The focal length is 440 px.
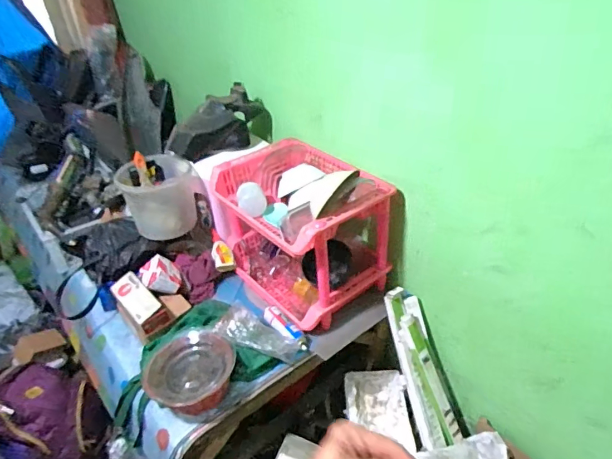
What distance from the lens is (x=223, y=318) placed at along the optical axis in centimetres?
112.9

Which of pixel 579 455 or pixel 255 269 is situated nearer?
pixel 579 455

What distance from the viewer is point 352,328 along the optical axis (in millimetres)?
1237

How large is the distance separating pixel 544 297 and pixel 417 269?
37.3 centimetres

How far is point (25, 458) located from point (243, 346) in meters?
0.807

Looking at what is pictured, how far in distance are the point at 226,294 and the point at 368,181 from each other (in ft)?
1.970

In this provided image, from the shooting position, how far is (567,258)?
2.752 feet

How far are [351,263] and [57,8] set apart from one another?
6.278 ft

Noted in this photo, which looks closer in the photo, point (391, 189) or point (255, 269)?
point (391, 189)

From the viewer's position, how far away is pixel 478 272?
1055 mm

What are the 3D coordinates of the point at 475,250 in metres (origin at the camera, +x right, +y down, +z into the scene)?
(0.414, 0.053, 1.048)

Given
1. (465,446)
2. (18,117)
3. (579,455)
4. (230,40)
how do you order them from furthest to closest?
(18,117)
(230,40)
(465,446)
(579,455)

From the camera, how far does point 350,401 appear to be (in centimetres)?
132.2

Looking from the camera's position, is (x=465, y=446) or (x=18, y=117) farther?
(x=18, y=117)

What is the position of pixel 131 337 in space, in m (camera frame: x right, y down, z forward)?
(-0.476, 0.296, 1.248)

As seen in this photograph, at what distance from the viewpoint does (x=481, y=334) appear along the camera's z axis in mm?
1127

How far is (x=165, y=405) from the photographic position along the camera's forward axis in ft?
3.377

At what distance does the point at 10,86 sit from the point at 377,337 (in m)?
1.853

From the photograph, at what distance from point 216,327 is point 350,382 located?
0.488m

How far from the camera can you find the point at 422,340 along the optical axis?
1237 millimetres

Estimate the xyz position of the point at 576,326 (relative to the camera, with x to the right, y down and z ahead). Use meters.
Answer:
(0.556, 0.200, 0.865)

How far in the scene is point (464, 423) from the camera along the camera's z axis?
129.0 centimetres

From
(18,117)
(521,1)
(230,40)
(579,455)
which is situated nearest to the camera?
(521,1)
